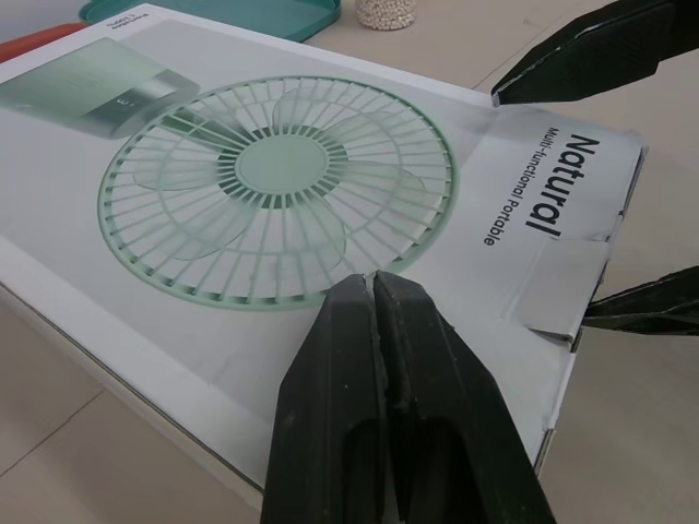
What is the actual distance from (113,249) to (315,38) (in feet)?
1.21

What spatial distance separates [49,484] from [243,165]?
0.14m

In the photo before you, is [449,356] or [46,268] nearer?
[449,356]

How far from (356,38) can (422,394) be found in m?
0.42

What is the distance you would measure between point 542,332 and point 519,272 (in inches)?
0.68

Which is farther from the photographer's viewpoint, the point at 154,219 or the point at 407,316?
the point at 154,219

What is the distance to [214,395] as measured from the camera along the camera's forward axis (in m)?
0.09

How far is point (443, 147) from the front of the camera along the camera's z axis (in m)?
0.14

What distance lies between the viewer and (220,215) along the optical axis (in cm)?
12.0

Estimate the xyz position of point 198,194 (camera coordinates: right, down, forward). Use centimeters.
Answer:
(-4.4, -2.0, 12.5)

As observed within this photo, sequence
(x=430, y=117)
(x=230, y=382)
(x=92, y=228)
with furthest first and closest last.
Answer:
(x=430, y=117)
(x=92, y=228)
(x=230, y=382)

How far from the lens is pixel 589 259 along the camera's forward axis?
10.8 centimetres

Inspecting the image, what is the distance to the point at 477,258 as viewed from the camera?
111 mm

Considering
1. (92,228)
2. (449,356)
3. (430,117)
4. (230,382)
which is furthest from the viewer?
(430,117)

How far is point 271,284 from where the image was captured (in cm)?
10.6

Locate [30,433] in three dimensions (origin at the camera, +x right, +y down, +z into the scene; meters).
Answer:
(-0.126, 0.067, 0.168)

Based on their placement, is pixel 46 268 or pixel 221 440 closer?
pixel 221 440

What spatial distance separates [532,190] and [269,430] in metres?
0.10

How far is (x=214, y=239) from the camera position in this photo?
11.5 centimetres

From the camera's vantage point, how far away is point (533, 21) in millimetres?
416

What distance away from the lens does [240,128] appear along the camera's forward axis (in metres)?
0.15

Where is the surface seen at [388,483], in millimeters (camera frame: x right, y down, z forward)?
(6, 33, 65)
